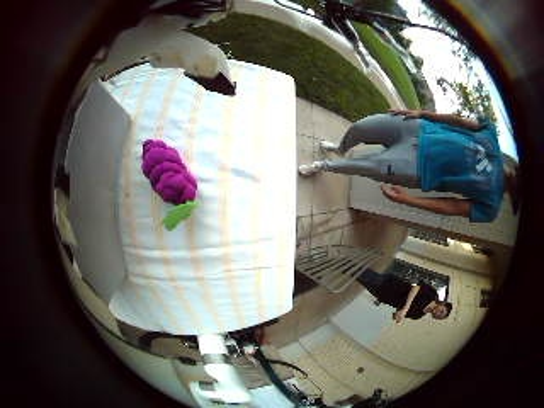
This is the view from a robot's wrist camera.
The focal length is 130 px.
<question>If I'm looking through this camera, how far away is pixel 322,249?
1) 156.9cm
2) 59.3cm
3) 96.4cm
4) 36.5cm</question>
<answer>3</answer>
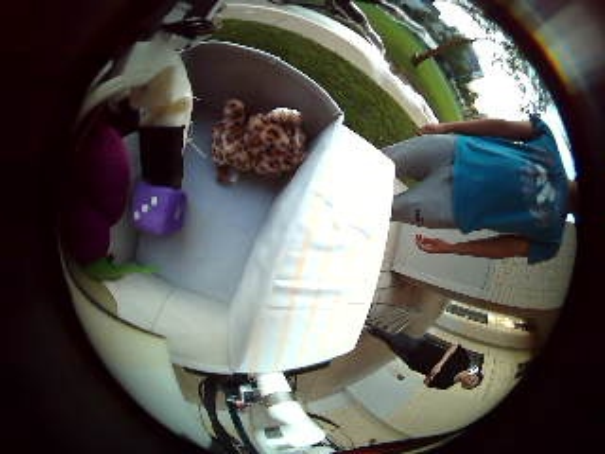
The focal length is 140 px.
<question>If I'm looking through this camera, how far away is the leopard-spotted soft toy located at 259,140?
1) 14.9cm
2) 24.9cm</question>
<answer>1</answer>
